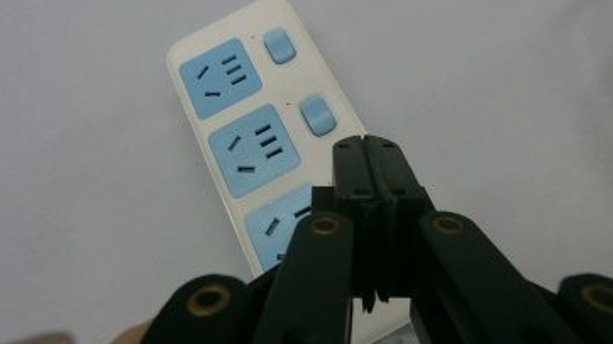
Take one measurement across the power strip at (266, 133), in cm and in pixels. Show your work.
Physical span: about 6.9 cm
Endpoints: (207, 159), (348, 100)
Apparent span = sqrt((348 - 207)^2 + (159 - 100)^2) = 153 px
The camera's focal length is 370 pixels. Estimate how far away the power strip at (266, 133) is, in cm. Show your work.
Distance from the camera = focal length * physical span / apparent span = 370 * 6.9 / 153 = 16.7 cm
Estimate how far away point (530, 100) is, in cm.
18.9
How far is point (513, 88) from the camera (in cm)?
19.2
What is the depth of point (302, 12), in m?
0.220
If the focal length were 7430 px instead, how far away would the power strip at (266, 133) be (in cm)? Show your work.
Distance from the camera = focal length * physical span / apparent span = 7430 * 6.9 / 153 = 335.1 cm
